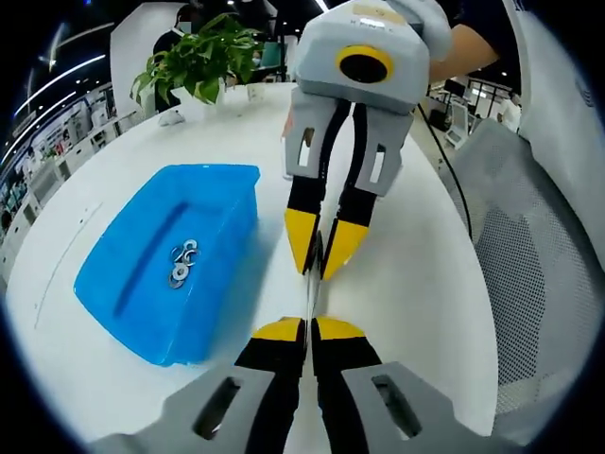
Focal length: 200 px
Give an estimate of the distance between the tweezers at column 312, row 294 and point column 304, row 92. A rough figure will do. 14 cm.
Give an estimate of the distance between point column 424, row 331 and point column 443, row 116. A rough figure will do. 506 cm.
Give an estimate of the distance between point column 215, row 239 and point column 304, row 164. A rough figure will do. 8 cm.
